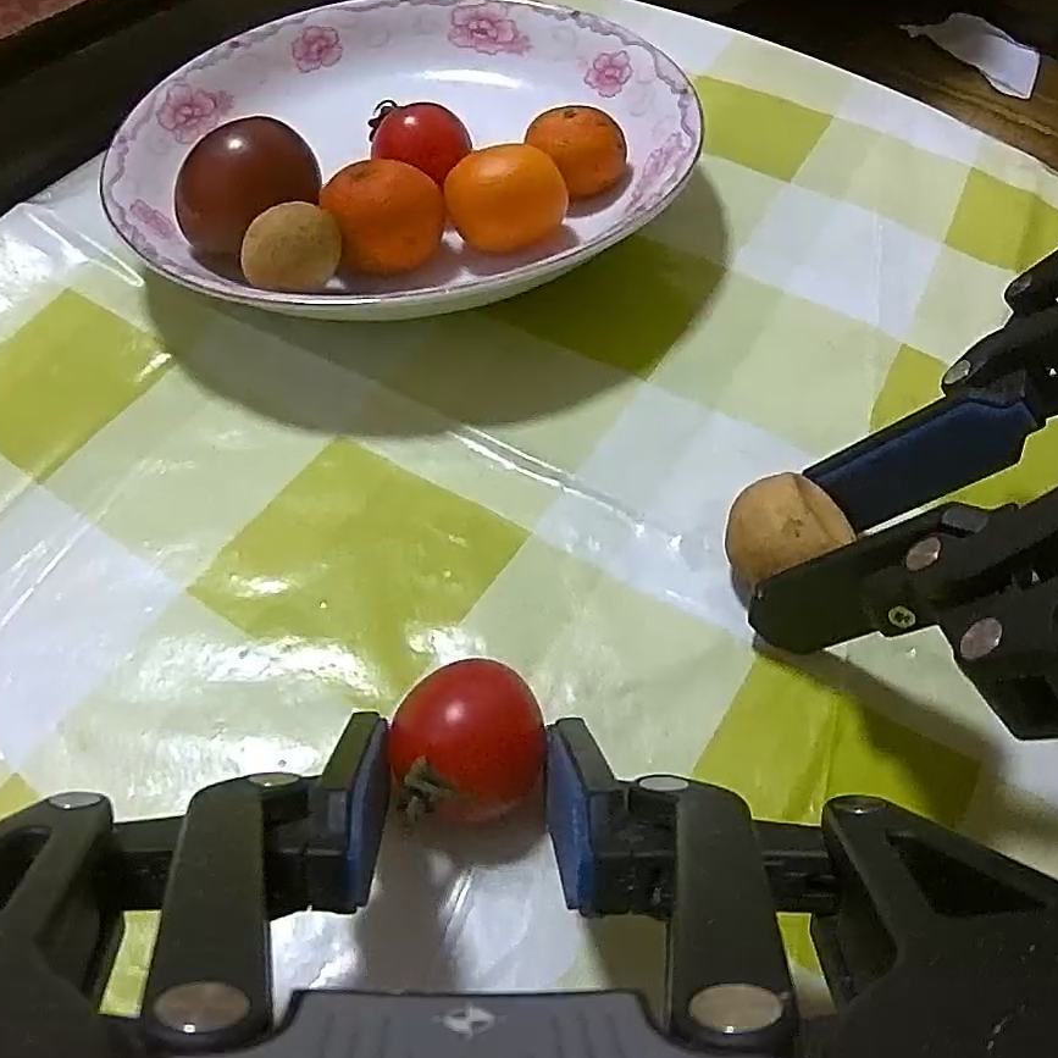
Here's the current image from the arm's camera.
camera-nearest of the white flowered plate and the dark tomato @ 247,183 = dark tomato
gripper opening for the small brown fruit (mm) = 25
range to the red tomato @ 466,738 (mm) = 147
